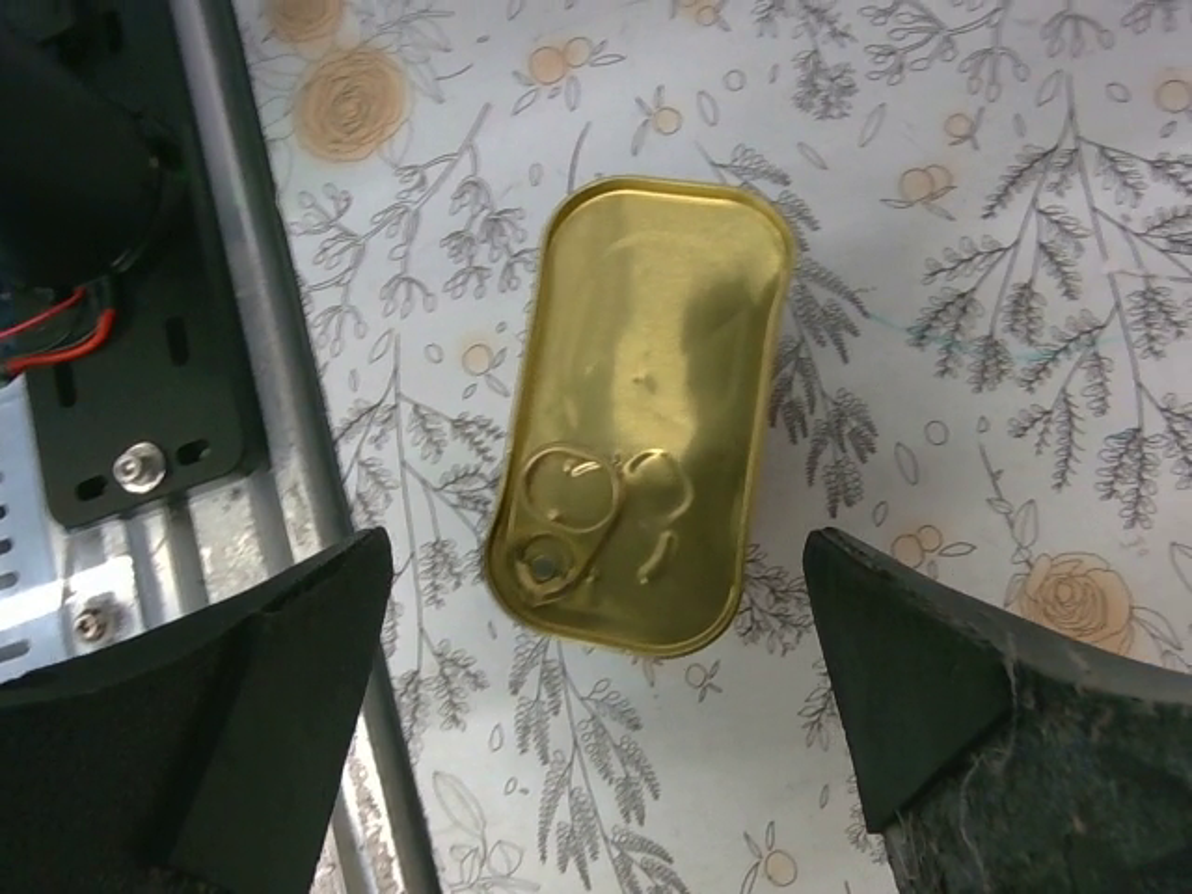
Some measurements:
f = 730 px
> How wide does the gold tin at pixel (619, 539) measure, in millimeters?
roughly 53 mm
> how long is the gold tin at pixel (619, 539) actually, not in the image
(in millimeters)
roughly 99 mm
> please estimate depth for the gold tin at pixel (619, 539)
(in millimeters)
roughly 153 mm
